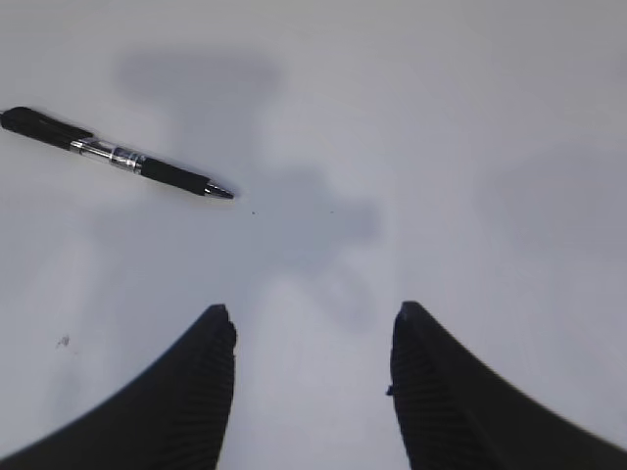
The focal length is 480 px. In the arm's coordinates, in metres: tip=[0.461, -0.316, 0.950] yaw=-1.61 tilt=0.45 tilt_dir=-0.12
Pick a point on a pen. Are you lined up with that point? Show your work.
Pen: pixel (24, 121)
Going straight down, the gripper lands at: (294, 266)
Gap right in the picture ≈ -0.153 m
Gap up in the picture ≈ 0.086 m
Picture right, in the arm's axes = (cos(yaw), sin(yaw)) = (cos(-1.61), sin(-1.61)) = (-0.039, -0.999)
Picture up, in the arm's axes = (-sin(yaw), cos(yaw)) = (0.999, -0.039)
Move = gap right × picture right + gap up × picture up = -0.153 × (-0.039, -0.999) + 0.086 × (0.999, -0.039) = (0.092, 0.149) m
Goal = tip + move = (0.461, -0.316) + (0.092, 0.149) = (0.553, -0.167) m
Distance to move = √(0.092² + 0.149²) = 0.175 m
Lined up (within 0.02 m)? 0.175 ≥ 0.02, so no
